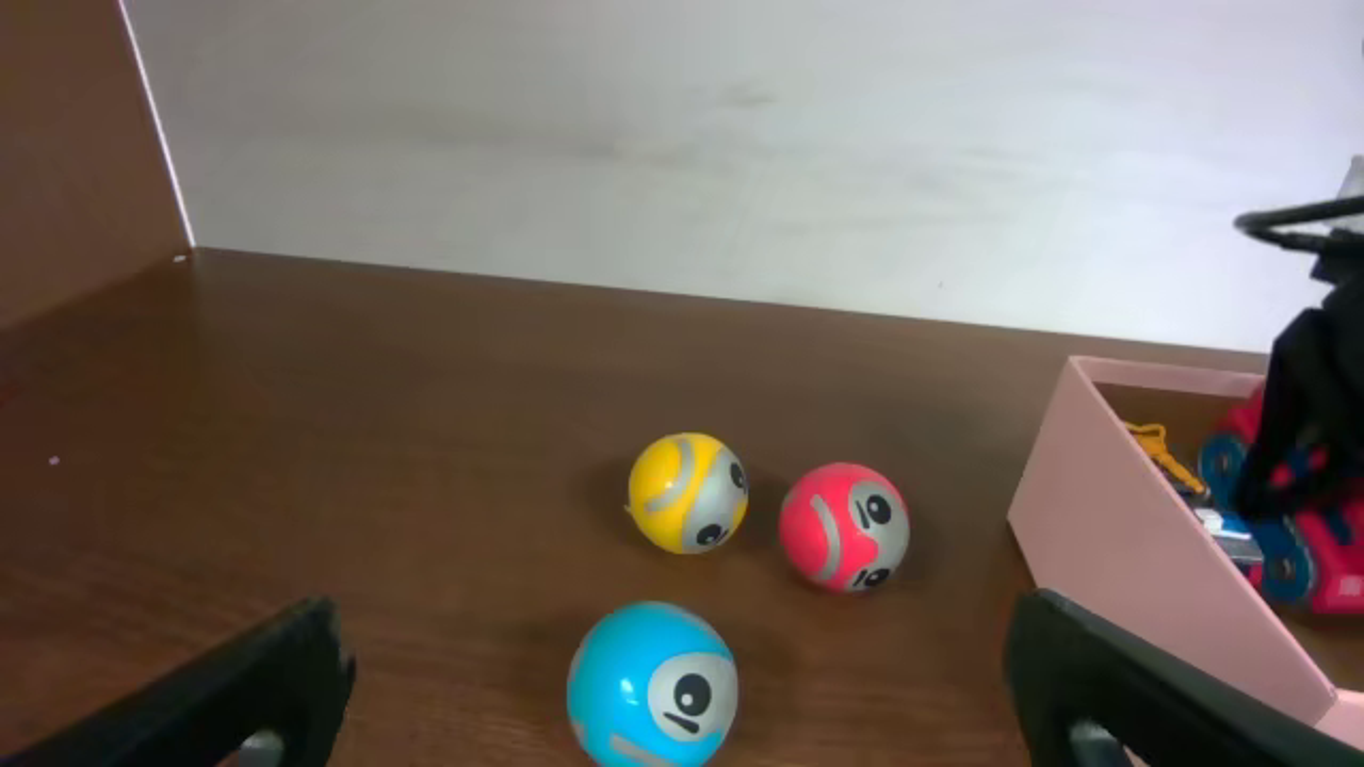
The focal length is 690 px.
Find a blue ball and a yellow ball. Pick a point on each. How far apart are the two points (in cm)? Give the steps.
Blue ball: pixel (651, 672), depth ≈ 22.1 cm
Yellow ball: pixel (689, 480), depth ≈ 32.1 cm
Difference in the image plane ≈ 4.9 cm
Depth difference = 32.1 - 22.1 = 10.0 cm
Distance = √(difference in the image plane² + depth difference²) = √(4.9² + 10.0²) = 11.1 cm
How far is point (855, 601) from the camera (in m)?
0.329
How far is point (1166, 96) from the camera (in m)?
0.524
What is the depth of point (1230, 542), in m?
0.293
